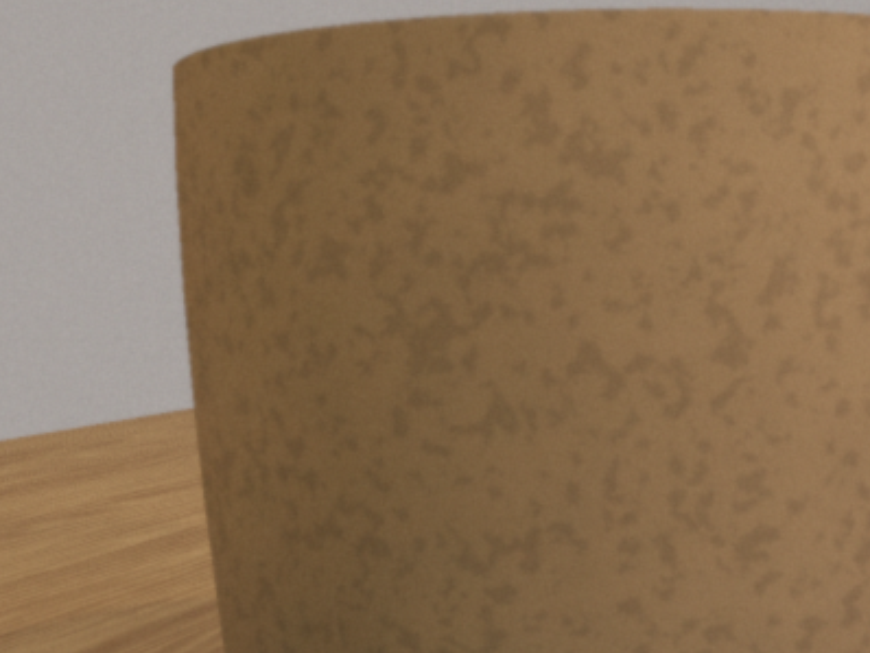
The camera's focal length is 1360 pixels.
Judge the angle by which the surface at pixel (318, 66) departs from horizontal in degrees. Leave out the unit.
88
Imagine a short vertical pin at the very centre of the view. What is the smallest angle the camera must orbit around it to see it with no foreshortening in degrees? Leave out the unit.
4
